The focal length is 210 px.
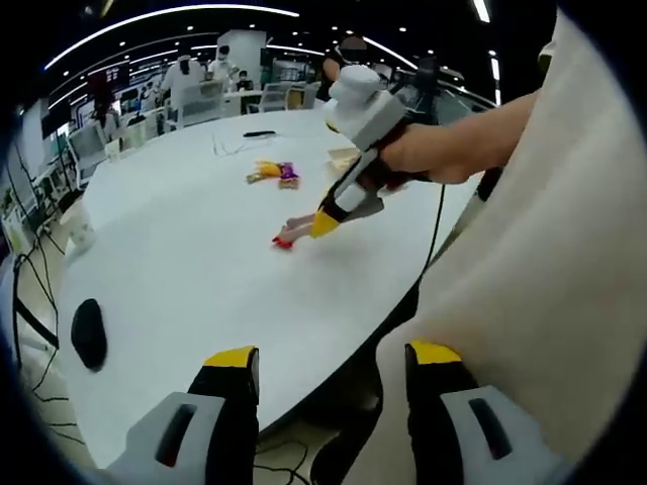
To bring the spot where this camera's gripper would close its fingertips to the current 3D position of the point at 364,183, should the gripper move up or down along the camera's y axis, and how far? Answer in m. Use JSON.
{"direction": "up", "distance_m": 0.115}

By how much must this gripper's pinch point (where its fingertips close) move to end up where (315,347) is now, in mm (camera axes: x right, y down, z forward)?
(-10, 53, 83)

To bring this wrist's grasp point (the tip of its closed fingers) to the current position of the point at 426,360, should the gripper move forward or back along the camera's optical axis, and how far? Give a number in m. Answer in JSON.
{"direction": "back", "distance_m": 0.042}

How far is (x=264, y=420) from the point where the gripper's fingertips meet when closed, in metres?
0.122

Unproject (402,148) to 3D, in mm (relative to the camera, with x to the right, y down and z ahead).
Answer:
(71, -94, 179)

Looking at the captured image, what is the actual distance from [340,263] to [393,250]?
0.098 meters

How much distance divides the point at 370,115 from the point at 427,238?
0.273 metres

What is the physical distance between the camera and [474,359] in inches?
2.97

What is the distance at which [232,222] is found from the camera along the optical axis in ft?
1.065

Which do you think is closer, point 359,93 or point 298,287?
point 359,93

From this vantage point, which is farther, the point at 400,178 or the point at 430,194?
the point at 430,194

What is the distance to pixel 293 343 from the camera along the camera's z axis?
0.207m

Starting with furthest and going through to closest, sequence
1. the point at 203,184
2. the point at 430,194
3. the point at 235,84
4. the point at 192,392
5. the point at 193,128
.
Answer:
1. the point at 235,84
2. the point at 193,128
3. the point at 430,194
4. the point at 203,184
5. the point at 192,392

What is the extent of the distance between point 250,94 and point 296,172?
9.377 ft

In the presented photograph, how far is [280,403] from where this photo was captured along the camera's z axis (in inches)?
6.23

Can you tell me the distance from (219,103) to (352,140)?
2009 mm

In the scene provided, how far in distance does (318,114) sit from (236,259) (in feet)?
3.862

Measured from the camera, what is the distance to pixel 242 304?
22.8cm

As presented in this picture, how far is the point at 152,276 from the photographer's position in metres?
0.223

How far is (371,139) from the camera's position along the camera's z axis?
0.184 m

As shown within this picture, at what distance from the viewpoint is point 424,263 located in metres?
0.323

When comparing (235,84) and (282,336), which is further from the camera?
(235,84)

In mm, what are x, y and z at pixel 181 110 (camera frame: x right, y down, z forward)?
(-1218, -1137, 1199)

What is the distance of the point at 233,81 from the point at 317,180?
13.801 ft

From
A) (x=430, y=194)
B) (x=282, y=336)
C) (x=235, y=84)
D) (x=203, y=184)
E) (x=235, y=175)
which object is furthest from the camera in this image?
(x=235, y=84)

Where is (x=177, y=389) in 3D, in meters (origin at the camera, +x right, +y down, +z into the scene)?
(-0.151, 0.142, 0.139)

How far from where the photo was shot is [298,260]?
0.291 m
